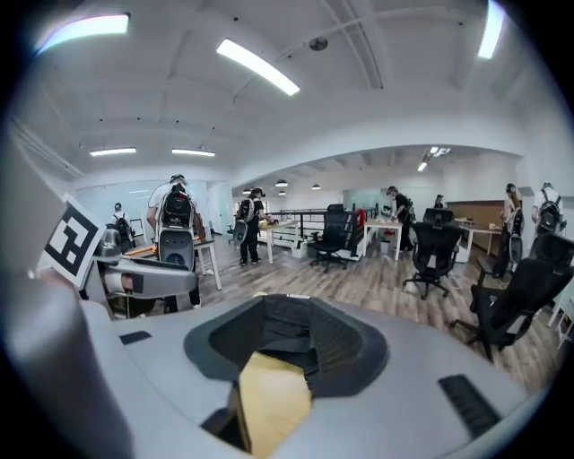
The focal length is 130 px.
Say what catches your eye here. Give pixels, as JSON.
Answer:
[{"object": "backpack", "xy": [290, 324]}, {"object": "bare table", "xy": [269, 403]}]

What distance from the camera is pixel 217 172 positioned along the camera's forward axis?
4.356m

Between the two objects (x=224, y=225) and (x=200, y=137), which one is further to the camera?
(x=224, y=225)

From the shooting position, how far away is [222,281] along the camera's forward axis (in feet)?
6.743

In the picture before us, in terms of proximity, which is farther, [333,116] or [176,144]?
[176,144]

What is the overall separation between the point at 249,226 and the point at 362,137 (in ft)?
8.949

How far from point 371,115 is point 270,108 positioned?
8.022 ft

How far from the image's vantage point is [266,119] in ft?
10.391

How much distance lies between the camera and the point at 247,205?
2.405 meters

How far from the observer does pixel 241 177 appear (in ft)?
14.462

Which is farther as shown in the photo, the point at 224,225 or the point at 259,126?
the point at 224,225

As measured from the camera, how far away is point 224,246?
13.060 ft

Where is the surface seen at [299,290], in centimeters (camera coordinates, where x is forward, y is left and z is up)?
(179.3, -11.9, -82.8)

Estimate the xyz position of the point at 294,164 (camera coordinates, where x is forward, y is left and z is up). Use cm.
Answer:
(305.3, -9.7, 159.2)

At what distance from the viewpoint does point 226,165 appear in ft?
14.867

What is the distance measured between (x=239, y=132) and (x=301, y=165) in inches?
94.77

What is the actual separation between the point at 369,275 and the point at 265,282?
66.56 inches

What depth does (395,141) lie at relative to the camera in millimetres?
1703
